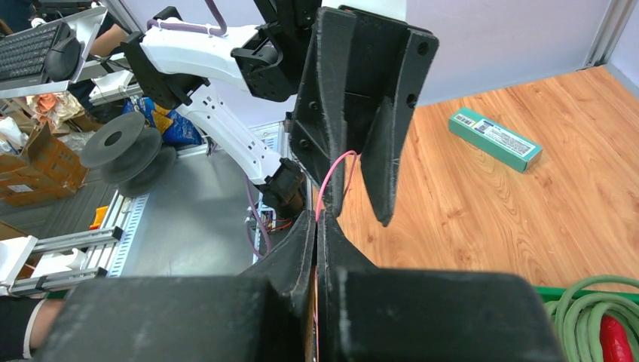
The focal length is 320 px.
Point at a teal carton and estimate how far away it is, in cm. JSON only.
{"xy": [495, 138], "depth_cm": 65.4}
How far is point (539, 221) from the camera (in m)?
0.570
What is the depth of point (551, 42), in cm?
75.7
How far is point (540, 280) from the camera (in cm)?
51.3
